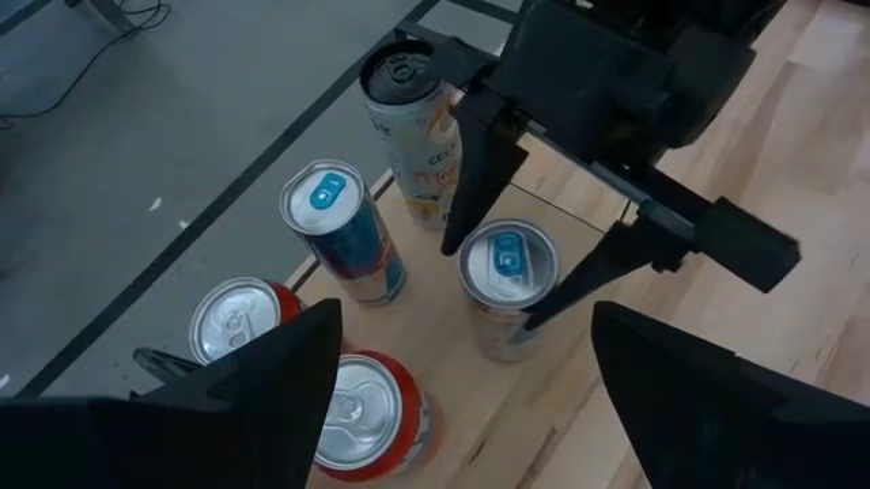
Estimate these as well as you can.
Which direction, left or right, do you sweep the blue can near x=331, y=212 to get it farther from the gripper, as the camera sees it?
Left
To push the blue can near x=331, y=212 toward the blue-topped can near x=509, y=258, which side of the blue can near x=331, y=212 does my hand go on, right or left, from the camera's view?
Left
